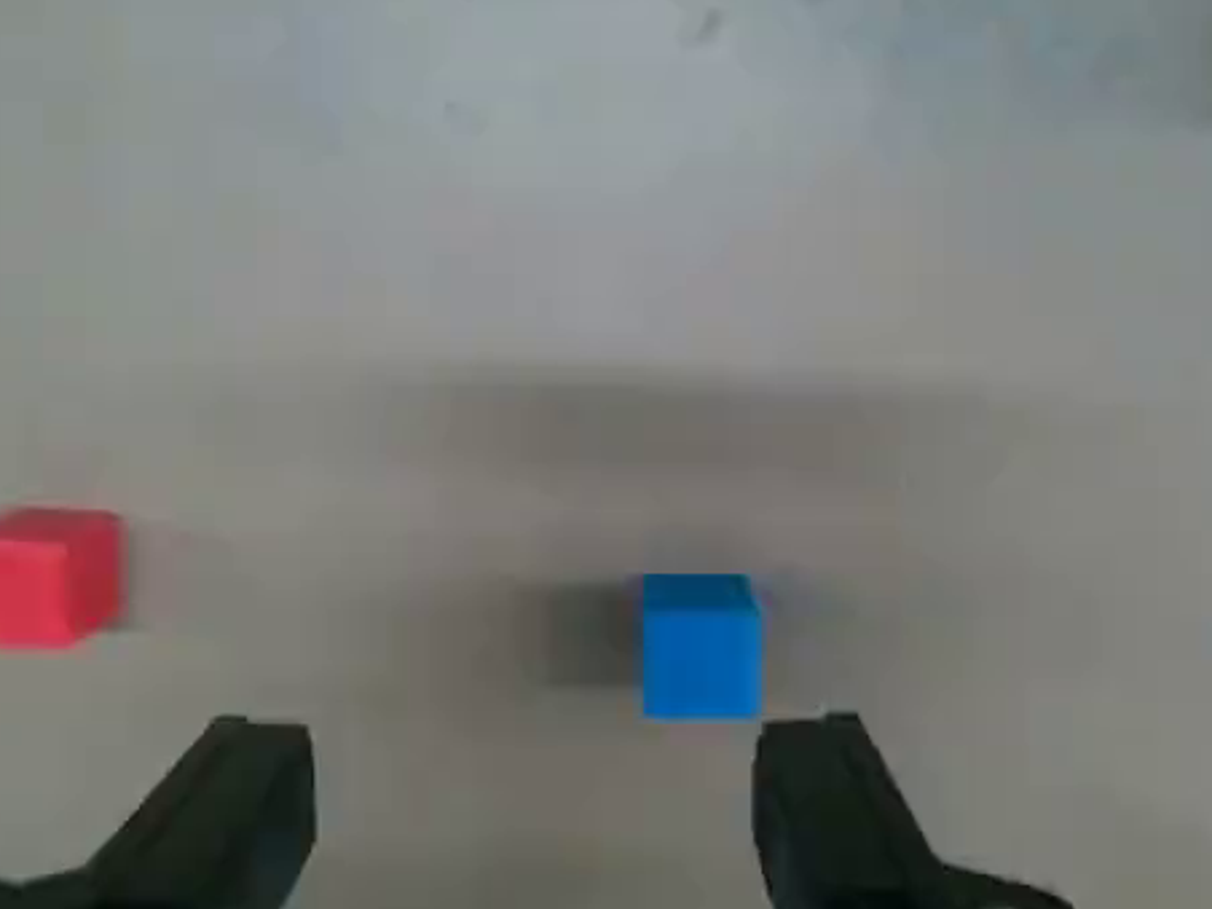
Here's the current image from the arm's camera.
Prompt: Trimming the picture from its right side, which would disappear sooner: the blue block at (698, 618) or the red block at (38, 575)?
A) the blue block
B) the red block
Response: A

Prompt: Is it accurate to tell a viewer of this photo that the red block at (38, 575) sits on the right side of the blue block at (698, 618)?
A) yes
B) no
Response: B

